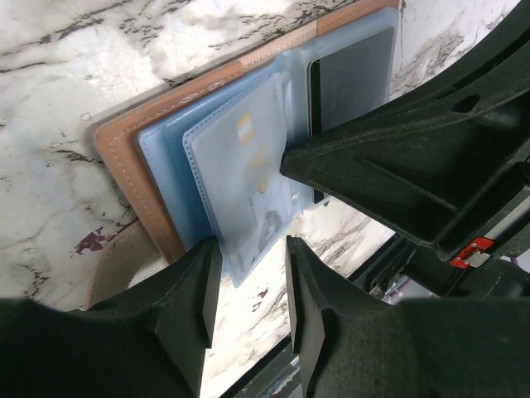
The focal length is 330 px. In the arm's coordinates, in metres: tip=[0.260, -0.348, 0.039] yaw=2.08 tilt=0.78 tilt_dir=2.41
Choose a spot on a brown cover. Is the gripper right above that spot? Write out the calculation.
Brown cover: at (114, 138)
Where the gripper would land: (241, 235)
Error right in the image ≈ -0.040 m
Error up in the image ≈ 0.060 m
Image right, in the arm's axes = (cos(yaw), sin(yaw)) = (cos(2.08), sin(2.08)) = (-0.487, 0.873)
Image up, in the arm's axes = (-sin(yaw), cos(yaw)) = (-0.873, -0.487)
Move = error right * image right + error up * image up = -0.040 * (-0.487, 0.873) + 0.060 * (-0.873, -0.487) = (-0.033, -0.064) m
Goal = tip + move = (0.260, -0.348) + (-0.033, -0.064) = (0.227, -0.412) m
Length of the move = sqrt((-0.033)^2 + (-0.064)^2) = 0.072 m
Lined up (within 0.02 m)? 0.072 >= 0.02, so no
